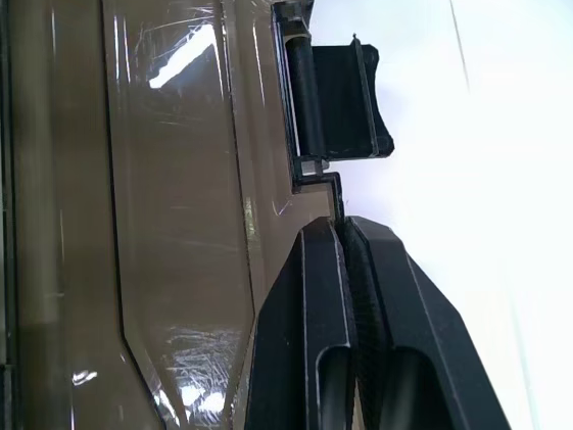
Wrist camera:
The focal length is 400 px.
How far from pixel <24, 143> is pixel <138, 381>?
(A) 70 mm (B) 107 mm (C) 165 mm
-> A
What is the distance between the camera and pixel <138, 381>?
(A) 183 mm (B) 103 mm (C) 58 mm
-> B
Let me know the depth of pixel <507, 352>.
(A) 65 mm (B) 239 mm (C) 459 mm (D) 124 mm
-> B
